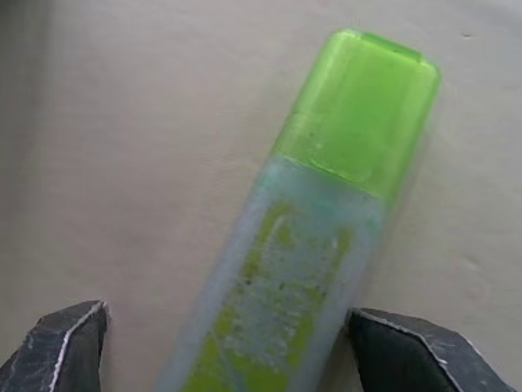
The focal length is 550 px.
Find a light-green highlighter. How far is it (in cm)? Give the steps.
Pixel: (284, 333)
Endpoints: (210, 275), (339, 331)
Size in pixels = √((339 - 210)² + (331 - 275)²) = 141 px
True size ≈ 2.4 cm
Depth = focal length × true size / size in pixels = 550 × 2.4 / 141 = 9.4 cm
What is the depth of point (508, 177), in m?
0.12
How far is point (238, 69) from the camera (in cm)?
12.6
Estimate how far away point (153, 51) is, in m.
0.13
